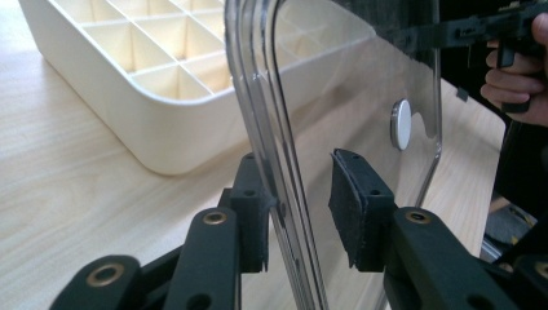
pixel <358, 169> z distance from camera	4in
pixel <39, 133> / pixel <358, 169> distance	8in
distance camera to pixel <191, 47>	11in
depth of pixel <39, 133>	8in
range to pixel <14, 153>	7in
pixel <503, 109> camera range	12in
